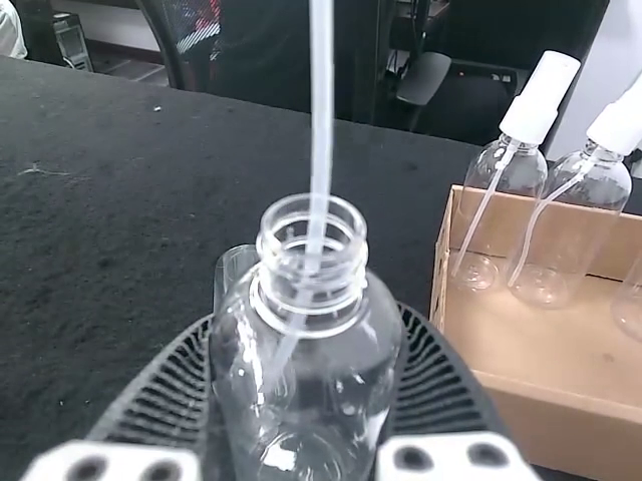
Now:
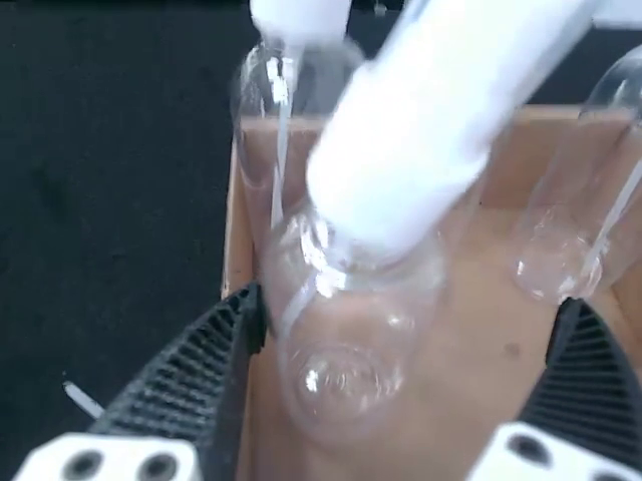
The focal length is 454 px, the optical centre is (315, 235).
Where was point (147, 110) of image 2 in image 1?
[369, 160]
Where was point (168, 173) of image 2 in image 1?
[381, 196]
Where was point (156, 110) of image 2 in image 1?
[374, 161]
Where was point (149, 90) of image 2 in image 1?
[370, 150]
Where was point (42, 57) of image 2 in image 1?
[302, 120]
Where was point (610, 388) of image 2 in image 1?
on the gripper
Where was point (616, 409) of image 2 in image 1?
on the gripper
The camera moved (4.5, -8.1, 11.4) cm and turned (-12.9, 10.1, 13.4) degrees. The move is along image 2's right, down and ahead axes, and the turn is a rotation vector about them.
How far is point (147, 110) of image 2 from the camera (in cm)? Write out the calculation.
Same point in image 1: (369, 160)
Lens distortion: small
With the camera's turn undone = (369, 160) rotated by (12.9, -10.1, -13.4) degrees = (257, 48)
Parallax in x = 257 - 147 = 110 px
Pixels from centre = 257 - 315 = -58 px
Depth = (focal length · move right - pixels from centre · move ahead) / parallax = (454 · 4.5 - (-58) · 11.4) / 110 = (2043 - (-661.2)) / 110 = 2704.2 / 110 = 24.6 cm
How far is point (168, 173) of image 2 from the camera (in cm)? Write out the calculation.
Same point in image 1: (381, 196)
Lens distortion: small
With the camera's turn undone = (381, 196) rotated by (12.9, -10.1, -13.4) degrees = (279, 85)
Parallax in x = 279 - 168 = 111 px
Pixels from centre = 279 - 315 = -36 px
Depth = (focal length · move right - pixels from centre · move ahead) / parallax = (454 · 4.5 - (-36) · 11.4) / 111 = (2043 - (-410.4)) / 111 = 2453.4 / 111 = 22.1 cm
